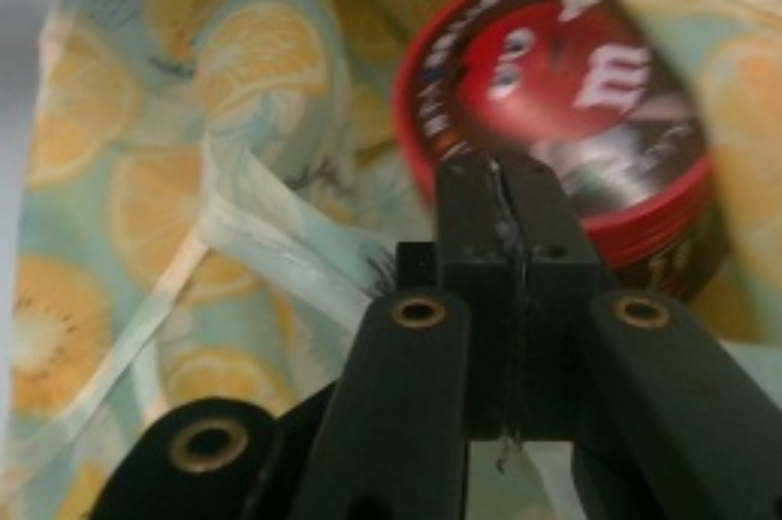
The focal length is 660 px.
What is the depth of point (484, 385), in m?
0.08
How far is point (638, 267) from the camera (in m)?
0.11
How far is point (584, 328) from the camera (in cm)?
7.0
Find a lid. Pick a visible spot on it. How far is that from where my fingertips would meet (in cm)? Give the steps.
Where the fingertips would meet: pixel (485, 207), depth ≈ 11.2 cm
Lid: pixel (551, 95), depth ≈ 11.9 cm
Forward = object depth - fingertip depth = 11.9 - 11.2 = 0.7 cm
Right of the fingertips ≈ 1.2 cm
Down from the fingertips ≈ -2.0 cm
Straight-line distance = sqrt(forward^2 + right^2 + down^2) = sqrt(0.7^2 + 1.2^2 + (-2.0)^2) = 2.4 cm
